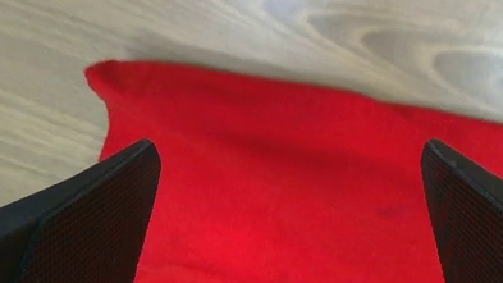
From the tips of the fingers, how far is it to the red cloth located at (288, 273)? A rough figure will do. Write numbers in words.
one hundred thirty-nine millimetres
